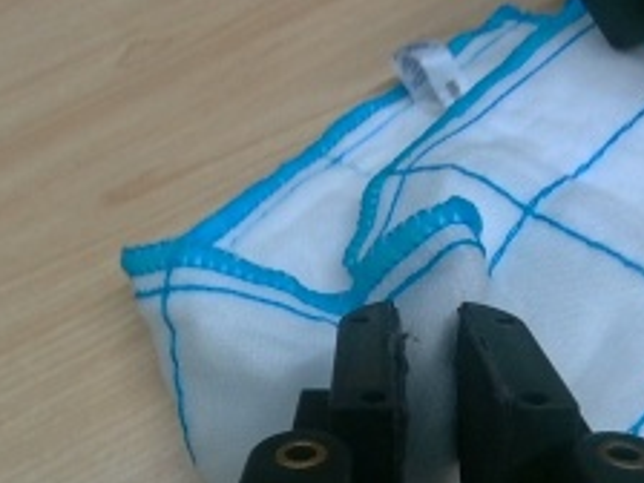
1. Estimate the small white tag's real width, not how big it looks in the image. Report lengths in cm. Leave out the unit.
1.6
2. I'd like the distance from the camera to the small white tag. Report lengths in cm. Leave out the unit.
18.4
